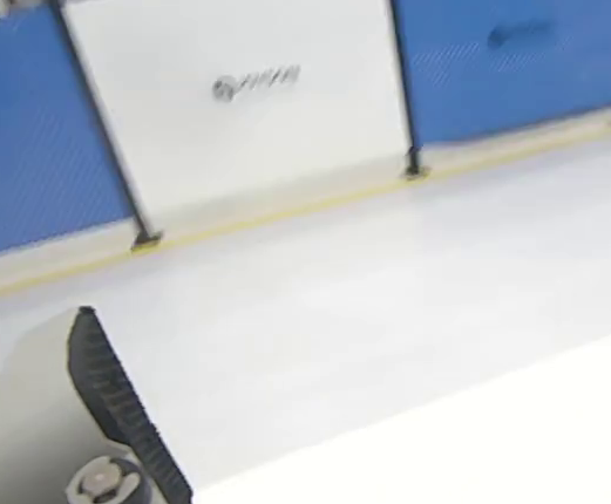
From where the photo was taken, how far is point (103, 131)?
279.3 cm

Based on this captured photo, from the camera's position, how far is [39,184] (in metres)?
2.83

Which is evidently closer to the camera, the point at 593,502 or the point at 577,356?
the point at 593,502

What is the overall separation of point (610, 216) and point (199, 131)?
6.251ft

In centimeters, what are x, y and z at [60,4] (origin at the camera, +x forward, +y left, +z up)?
(260.8, 97.7, 99.7)

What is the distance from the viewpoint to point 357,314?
6.252ft

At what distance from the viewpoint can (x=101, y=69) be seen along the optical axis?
2.70 meters

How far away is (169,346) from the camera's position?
1.99 m

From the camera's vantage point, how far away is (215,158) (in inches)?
114.85

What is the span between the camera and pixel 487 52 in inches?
117.76

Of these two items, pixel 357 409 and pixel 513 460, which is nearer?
pixel 513 460

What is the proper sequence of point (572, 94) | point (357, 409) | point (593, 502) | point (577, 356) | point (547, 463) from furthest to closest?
point (572, 94) > point (357, 409) > point (577, 356) > point (547, 463) > point (593, 502)

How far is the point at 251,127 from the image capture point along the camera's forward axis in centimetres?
289.3

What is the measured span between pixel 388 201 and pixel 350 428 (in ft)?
5.40

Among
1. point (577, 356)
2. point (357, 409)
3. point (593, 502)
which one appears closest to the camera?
point (593, 502)

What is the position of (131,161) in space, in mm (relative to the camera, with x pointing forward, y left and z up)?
(2857, 782, 408)

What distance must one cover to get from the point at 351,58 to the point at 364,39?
0.356 feet

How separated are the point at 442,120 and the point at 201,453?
226.6 cm

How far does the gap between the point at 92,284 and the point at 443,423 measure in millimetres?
2421

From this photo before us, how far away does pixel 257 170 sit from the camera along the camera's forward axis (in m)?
2.98

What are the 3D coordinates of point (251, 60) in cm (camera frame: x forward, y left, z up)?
(278.6, 23.4, 87.1)

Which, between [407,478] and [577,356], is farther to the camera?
[577,356]

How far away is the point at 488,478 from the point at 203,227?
2721mm
